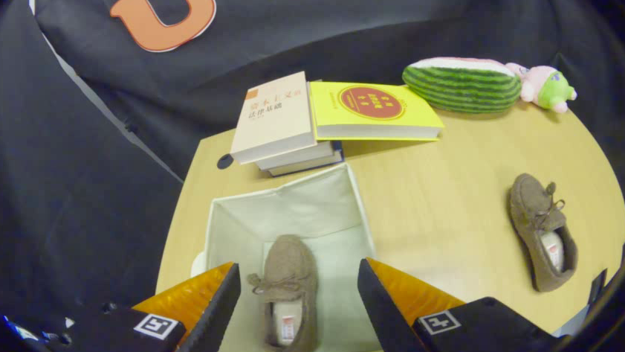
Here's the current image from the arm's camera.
Q1. Estimate how far from the lens the table @ x=444, y=196 is. Tell me briefly.
A1. Measured from the camera, the table @ x=444, y=196 is 381mm away.

Q2. Out of the spot at pixel x=432, y=94 and the spot at pixel x=253, y=285, which one is the farther away? Answer in a sentence.
A2. Checking the spot at pixel x=432, y=94 against the spot at pixel x=253, y=285, the farther from the camera turns out to be the spot at pixel x=432, y=94.

Q3. depth of the open storage box @ x=229, y=218
Answer in a sentence.
A3. The camera is separated from the open storage box @ x=229, y=218 by 304mm.

Q4. Which has the larger depth value, the spot at pixel x=282, y=237 or the spot at pixel x=344, y=1? Answer in a sentence.
A4. Between the spot at pixel x=344, y=1 and the spot at pixel x=282, y=237, the one that lies farther from the camera is the spot at pixel x=344, y=1.

